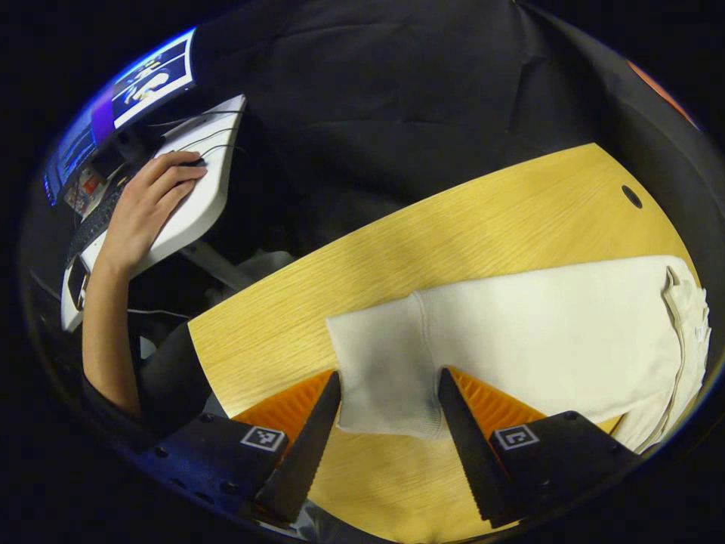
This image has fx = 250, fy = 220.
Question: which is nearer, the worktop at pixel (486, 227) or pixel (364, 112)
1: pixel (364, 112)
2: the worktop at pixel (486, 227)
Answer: 2

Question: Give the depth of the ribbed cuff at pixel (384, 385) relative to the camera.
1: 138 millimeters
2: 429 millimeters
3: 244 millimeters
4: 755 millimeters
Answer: 1

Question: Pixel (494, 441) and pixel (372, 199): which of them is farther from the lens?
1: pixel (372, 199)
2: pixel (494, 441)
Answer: 1

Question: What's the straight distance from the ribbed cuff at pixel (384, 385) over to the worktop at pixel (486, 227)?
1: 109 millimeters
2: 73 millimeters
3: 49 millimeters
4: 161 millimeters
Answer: 4

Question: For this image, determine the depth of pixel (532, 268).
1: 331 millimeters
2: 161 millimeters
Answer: 2

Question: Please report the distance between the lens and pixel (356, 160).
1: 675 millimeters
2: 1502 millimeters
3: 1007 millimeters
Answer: 1

